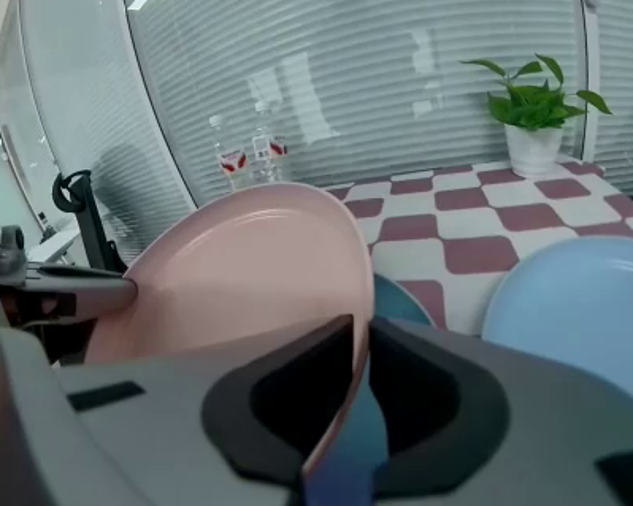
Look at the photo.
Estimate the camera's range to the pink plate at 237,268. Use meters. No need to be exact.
0.20 meters

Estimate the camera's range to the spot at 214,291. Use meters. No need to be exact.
0.20 meters

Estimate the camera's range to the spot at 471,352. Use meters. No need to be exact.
0.07 meters

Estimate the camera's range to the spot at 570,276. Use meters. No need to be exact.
0.15 meters

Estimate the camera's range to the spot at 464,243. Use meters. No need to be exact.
0.26 meters

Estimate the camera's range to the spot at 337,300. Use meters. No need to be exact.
0.15 meters

